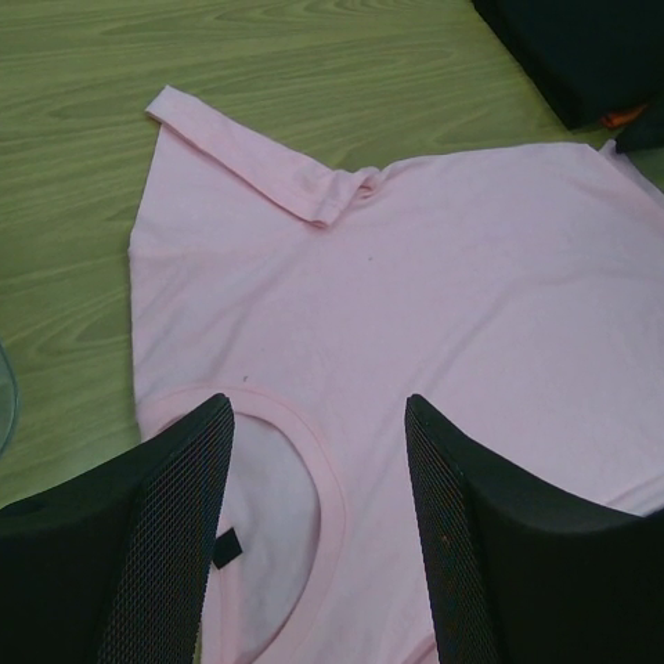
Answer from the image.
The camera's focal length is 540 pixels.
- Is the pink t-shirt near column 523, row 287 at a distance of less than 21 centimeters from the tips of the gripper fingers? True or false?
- False
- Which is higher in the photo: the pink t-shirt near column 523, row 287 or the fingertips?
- The pink t-shirt near column 523, row 287
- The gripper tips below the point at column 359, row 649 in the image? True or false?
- False
